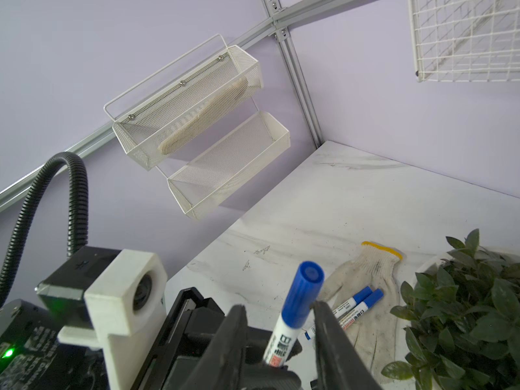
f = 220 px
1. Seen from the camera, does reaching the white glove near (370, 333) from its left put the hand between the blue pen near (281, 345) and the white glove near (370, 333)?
yes
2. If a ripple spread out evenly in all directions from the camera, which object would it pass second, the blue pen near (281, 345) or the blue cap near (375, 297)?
the blue cap
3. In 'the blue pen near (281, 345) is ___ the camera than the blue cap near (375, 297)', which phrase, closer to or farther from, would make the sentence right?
closer to
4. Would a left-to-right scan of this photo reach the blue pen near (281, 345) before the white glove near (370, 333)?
yes
